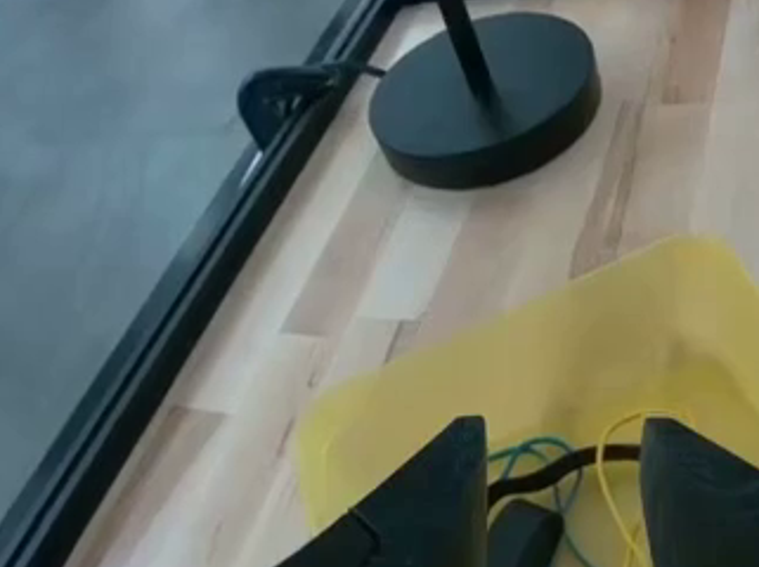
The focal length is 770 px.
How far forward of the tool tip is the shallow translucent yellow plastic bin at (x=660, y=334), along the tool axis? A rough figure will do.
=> 23 cm
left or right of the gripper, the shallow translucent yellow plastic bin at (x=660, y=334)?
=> Right
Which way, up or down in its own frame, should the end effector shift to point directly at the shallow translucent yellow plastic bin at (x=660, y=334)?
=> Down
